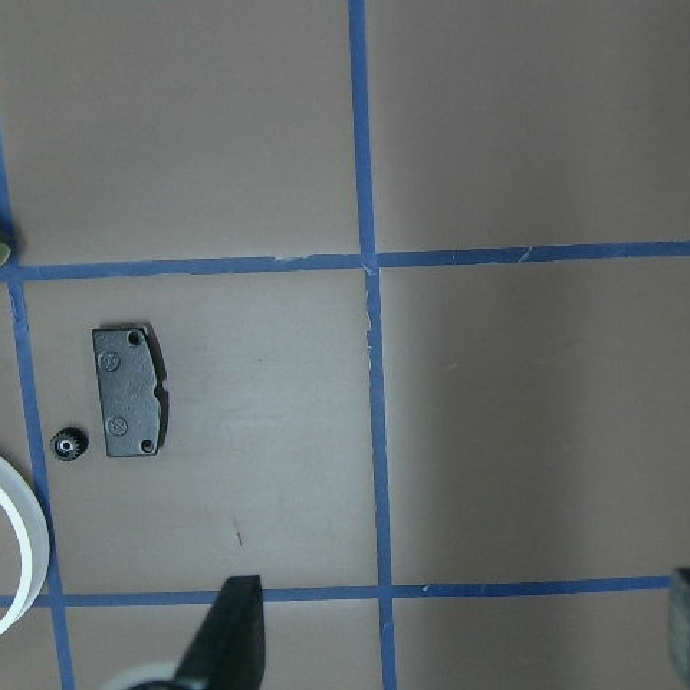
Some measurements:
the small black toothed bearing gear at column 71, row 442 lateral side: Left
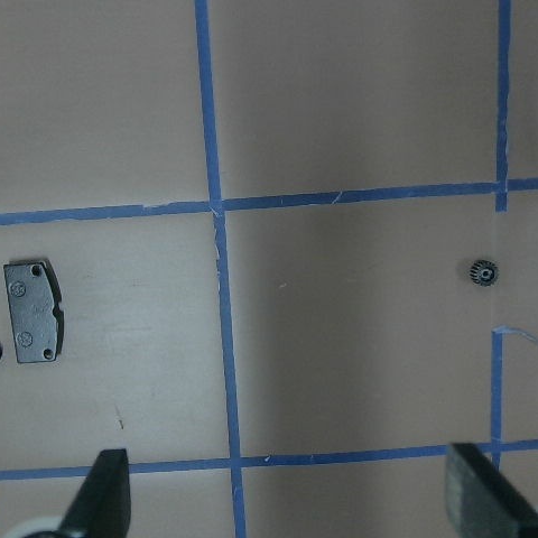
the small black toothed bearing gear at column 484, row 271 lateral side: Right
